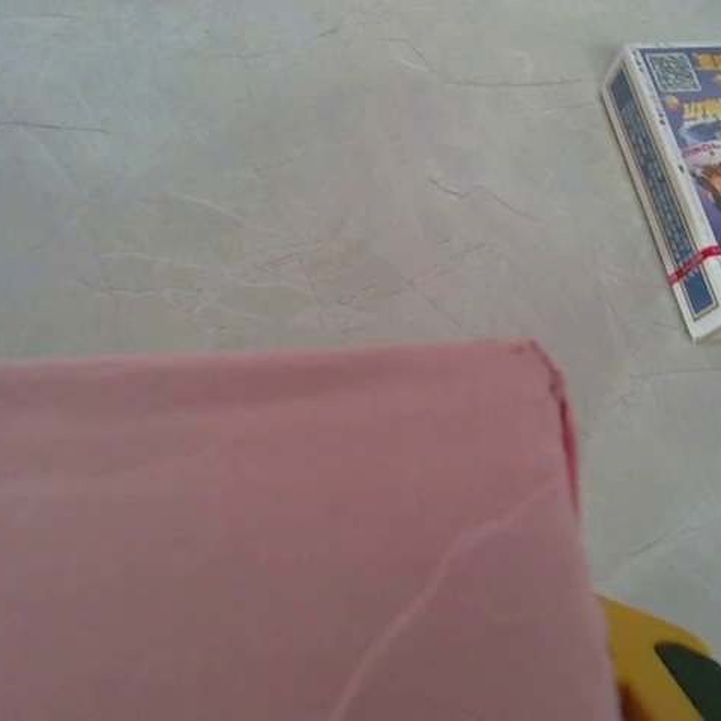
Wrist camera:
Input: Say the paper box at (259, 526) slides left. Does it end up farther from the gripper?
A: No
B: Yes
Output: B
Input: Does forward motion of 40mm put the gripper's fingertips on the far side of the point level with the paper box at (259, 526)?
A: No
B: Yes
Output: B
